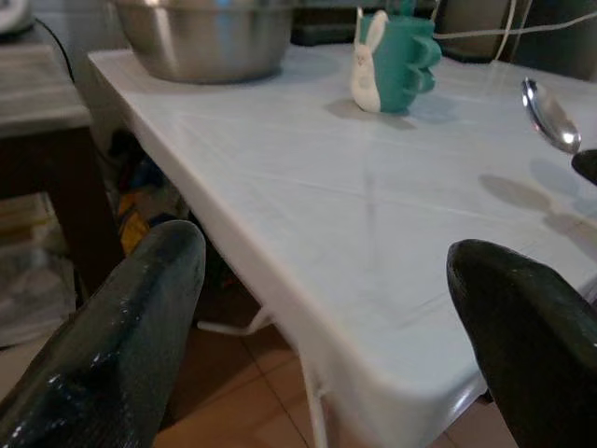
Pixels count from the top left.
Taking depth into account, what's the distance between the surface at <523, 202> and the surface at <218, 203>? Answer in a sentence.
Measured point to point, the surface at <523, 202> and the surface at <218, 203> are 21.8 centimetres apart.
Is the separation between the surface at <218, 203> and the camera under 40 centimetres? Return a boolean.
true
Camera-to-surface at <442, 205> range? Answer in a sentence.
The z-distance from the camera to the surface at <442, 205> is 26.2 centimetres.
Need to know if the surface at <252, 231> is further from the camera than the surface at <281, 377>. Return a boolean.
false
